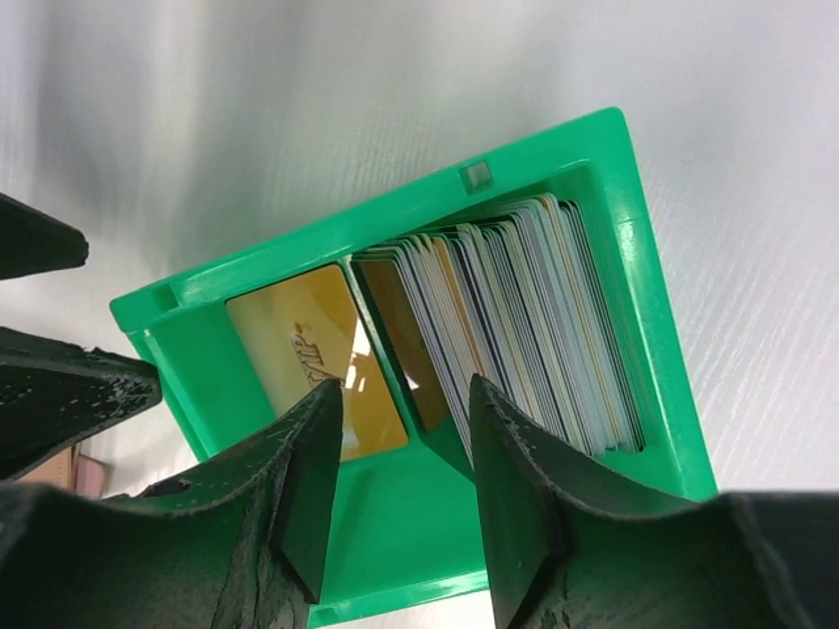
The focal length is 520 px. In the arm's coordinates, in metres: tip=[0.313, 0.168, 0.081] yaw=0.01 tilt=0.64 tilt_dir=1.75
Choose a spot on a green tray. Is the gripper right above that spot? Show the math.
Green tray: pixel (407, 549)
Where the gripper would land: (423, 341)
Error right in the picture ≈ -0.001 m
Error up in the picture ≈ -0.065 m
Picture right, in the arm's axes = (cos(yaw), sin(yaw)) = (cos(0.01), sin(0.01)) = (1.000, 0.010)
Picture up, in the arm's axes = (-sin(yaw), cos(yaw)) = (-0.010, 1.000)
Move = error right * picture right + error up * picture up = -0.001 * (1.000, 0.010) + (-0.065) * (-0.010, 1.000) = (0.000, -0.065) m
New position = tip + move = (0.313, 0.168) + (0.000, -0.065) = (0.313, 0.103) m
Distance to move = sqrt(0.000^2 + (-0.065)^2) = 0.065 m
Lined up (within 0.02 m)? 0.065 >= 0.02, so no
